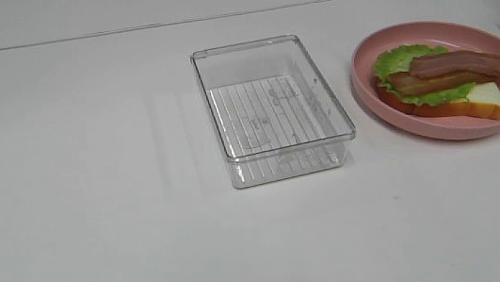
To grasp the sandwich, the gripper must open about 0.08 m.
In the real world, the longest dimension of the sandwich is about 0.14 m.
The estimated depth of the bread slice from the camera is 0.52 m.
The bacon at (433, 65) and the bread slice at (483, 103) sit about 0.07 m from each other.
